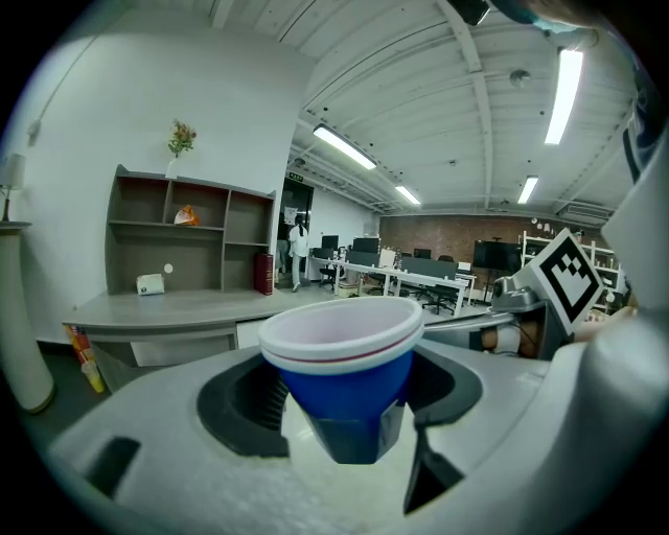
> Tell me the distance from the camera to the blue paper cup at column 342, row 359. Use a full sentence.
Seen from the camera, the blue paper cup at column 342, row 359 lies at a depth of 0.04 metres.
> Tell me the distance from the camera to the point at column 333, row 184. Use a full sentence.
Seen from the camera, the point at column 333, row 184 lies at a depth of 4.13 metres.
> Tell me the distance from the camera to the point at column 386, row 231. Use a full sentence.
Seen from the camera, the point at column 386, row 231 lies at a depth of 5.69 metres.
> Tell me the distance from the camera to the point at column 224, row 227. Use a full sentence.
Seen from the camera, the point at column 224, row 227 lies at a depth of 0.71 metres.
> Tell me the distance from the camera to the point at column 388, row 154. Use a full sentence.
Seen from the camera, the point at column 388, row 154 lies at a depth of 2.54 metres.
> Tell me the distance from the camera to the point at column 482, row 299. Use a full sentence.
Seen from the camera, the point at column 482, row 299 lies at a depth of 3.46 metres.
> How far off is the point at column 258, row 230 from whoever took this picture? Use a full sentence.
The point at column 258, row 230 appears at a camera distance of 0.95 metres.
